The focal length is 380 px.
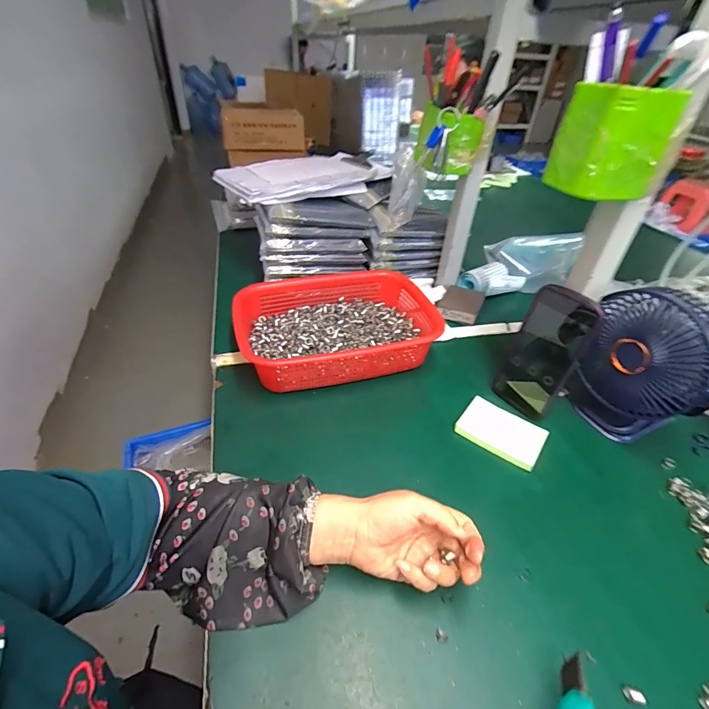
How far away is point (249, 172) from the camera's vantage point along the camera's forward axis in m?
0.798

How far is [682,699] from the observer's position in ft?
0.964

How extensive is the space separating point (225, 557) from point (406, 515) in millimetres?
152

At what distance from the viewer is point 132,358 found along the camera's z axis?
2.085 meters

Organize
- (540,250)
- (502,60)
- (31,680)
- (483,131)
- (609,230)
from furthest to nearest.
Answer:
1. (540,250)
2. (483,131)
3. (502,60)
4. (609,230)
5. (31,680)

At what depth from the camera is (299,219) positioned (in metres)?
0.669

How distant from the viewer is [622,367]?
43.4 centimetres

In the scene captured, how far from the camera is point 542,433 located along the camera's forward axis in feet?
1.565

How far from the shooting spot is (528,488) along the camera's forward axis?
431 mm

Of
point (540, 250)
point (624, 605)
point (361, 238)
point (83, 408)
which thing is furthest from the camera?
point (83, 408)

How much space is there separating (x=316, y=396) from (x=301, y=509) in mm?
224

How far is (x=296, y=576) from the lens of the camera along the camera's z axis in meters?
0.299

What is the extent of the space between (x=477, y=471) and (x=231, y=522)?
0.283 m

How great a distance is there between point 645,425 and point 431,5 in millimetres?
856

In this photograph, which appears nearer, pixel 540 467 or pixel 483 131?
pixel 540 467

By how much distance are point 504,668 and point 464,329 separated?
47.3 centimetres

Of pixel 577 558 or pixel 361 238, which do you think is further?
pixel 361 238

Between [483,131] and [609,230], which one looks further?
[483,131]

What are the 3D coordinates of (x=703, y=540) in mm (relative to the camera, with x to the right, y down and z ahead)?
(359, 191, 392)

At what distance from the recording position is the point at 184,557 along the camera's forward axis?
1.014ft

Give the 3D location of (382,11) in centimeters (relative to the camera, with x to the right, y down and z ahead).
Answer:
(7.2, -89.9, 99.8)

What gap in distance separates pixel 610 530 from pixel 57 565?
478 millimetres

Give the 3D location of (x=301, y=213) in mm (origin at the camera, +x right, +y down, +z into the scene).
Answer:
(-94, -249, 669)
